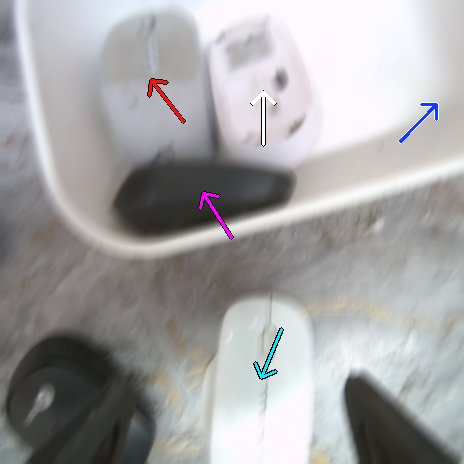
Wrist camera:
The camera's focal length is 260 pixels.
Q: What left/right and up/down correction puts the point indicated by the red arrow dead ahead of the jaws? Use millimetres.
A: Left 47 millimetres / up 95 millimetres.
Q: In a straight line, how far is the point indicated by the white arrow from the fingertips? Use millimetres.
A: Around 136 millimetres.
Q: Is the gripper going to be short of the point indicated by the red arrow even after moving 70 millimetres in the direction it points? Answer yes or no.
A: Yes.
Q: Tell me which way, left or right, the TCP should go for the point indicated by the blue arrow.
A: Right.
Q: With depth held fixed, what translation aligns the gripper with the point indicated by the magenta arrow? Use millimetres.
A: Left 16 millimetres / up 51 millimetres.
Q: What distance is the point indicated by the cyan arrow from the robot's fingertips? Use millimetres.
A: Around 55 millimetres.
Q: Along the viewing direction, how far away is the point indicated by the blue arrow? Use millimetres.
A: Around 172 millimetres.
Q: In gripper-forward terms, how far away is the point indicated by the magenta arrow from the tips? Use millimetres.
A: Around 52 millimetres.
